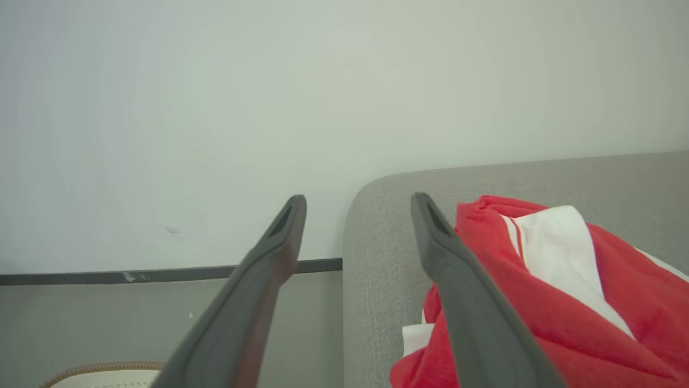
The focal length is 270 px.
From where the camera stands, is pixel <64, 245> or pixel <497, 61> closer?
=> Closer: pixel <497, 61>
Which sits closer to the camera, pixel <605, 98> or pixel <171, 25>, in this frame?
=> Should be pixel <171, 25>.
How far into the scene is pixel <250, 153>, counting from the camera? Roughly is fine.
=> About 518 mm.
Let me know the depth of pixel <587, 60>. Roughly is fine.
=> About 490 mm.
Any idea how far pixel <149, 211> is from pixel <171, 25>? Roughly is fine.
=> ~352 mm
Kindly provide the distance between pixel <64, 245> and pixel <497, 61>. Roughly is fine.
=> The distance is about 972 mm.
What's the camera depth reading for pixel <149, 211>? Roughly is fine.
=> Close to 547 mm.
